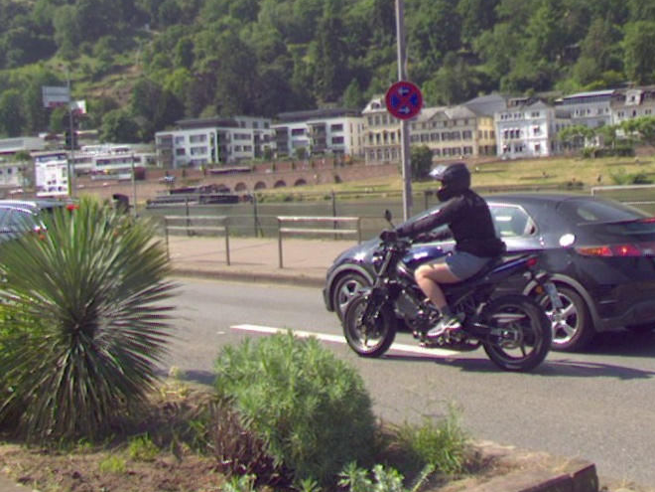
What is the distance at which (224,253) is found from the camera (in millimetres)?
22541

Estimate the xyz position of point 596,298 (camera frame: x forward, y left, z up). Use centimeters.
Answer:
(766, -210, -39)

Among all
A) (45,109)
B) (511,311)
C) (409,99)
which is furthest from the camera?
(45,109)

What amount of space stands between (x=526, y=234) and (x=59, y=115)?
23.3 m

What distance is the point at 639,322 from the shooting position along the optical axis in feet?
28.9

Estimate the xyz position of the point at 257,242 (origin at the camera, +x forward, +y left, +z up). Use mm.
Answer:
(23842, 1649, 114)

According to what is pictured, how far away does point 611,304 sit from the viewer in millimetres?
7530

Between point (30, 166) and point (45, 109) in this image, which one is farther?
point (30, 166)

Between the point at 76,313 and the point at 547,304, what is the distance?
792 centimetres

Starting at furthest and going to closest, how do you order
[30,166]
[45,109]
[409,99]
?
[30,166] → [45,109] → [409,99]

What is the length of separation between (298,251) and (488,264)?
1374 centimetres

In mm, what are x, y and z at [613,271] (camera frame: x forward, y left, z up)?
(7572, -2213, -186)

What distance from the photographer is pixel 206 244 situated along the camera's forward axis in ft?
83.6

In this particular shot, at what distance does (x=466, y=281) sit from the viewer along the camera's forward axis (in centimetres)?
804

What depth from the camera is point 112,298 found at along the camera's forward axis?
52.0ft

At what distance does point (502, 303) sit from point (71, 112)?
917 inches

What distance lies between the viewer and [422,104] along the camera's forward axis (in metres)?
15.0

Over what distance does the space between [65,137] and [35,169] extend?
7.21 feet

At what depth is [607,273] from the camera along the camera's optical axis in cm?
759

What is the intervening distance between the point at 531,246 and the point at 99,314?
7354 mm

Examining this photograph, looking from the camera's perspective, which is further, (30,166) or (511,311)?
(30,166)

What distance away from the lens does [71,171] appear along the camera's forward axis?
29288mm

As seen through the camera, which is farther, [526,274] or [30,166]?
[30,166]
